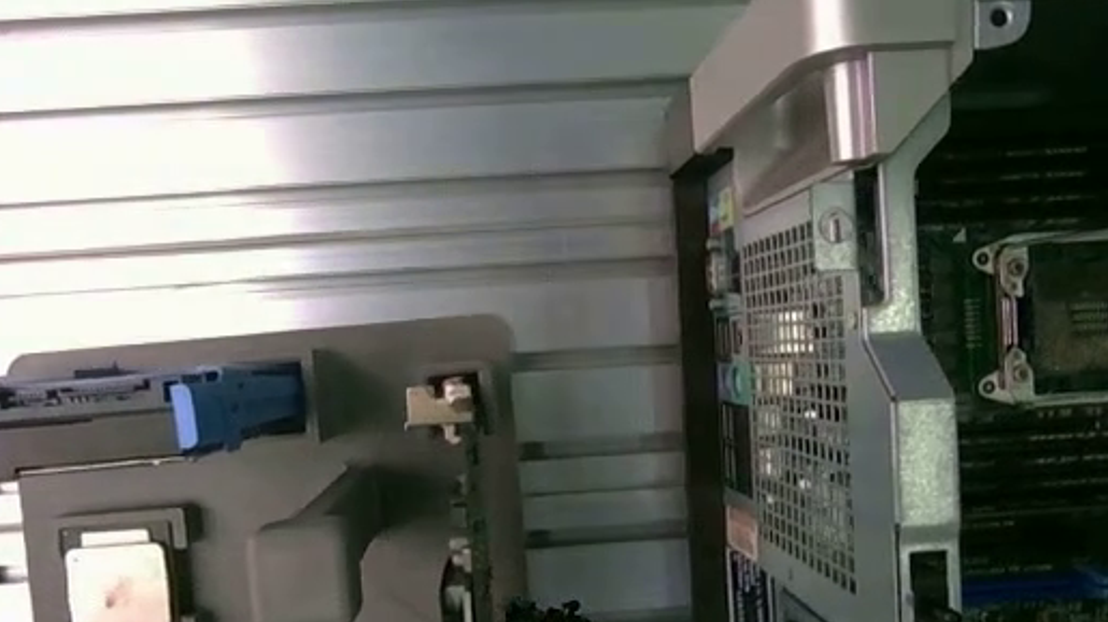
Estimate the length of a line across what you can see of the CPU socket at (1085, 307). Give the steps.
True size ≈ 7.4 cm
Endpoints: (1082, 231), (1090, 401)
Apparent size = sqrt((1090 - 1082)^2 + (401 - 231)^2) = 170 px
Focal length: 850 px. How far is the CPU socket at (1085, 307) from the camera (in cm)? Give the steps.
Depth = focal length * true size / apparent size = 850 * 7.4 / 170 = 37.0 cm
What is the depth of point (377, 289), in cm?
37.8
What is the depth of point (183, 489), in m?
0.371
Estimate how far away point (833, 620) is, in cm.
25.7
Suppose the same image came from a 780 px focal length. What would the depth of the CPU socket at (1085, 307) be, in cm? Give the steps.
Depth = focal length * true size / apparent size = 780 * 7.4 / 170 = 34.0 cm
